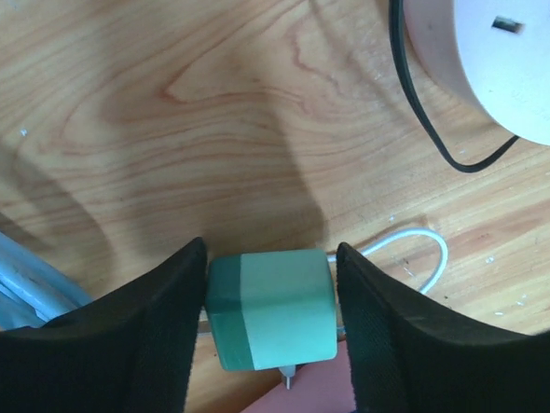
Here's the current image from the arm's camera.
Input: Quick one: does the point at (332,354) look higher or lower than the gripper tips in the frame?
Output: lower
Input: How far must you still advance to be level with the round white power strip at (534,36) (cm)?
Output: 0.9 centimetres
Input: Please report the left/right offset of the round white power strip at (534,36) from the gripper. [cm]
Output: right: 6.3 centimetres
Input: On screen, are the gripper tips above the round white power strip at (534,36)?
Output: no
